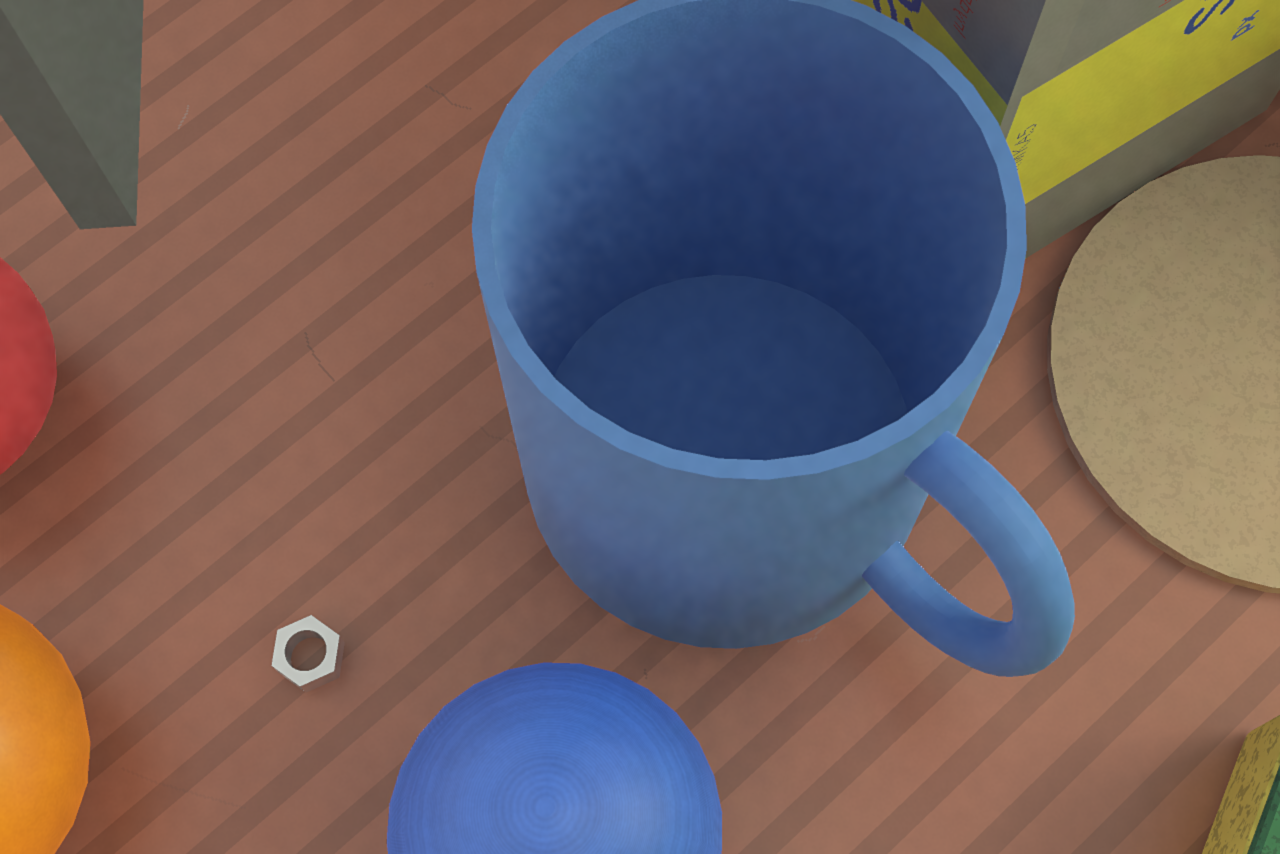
**What's the z-distance of the mug at pixel 760,320 from the camera (meters)?**
approx. 0.384 meters

**Checking: how far is the nut at pixel 296,636 from my camera right now (meters)?**
approx. 0.360 meters

**The point at 111,268 closer than 0.55 meters to the lens? Reply YES or NO.**
YES

**How far from the camera would you say the point at 710,490 is (meters)?**
approx. 0.265 meters

**Guess how far the point at 1232,821 is from the lens. Give it in meters.**
approx. 0.334 meters

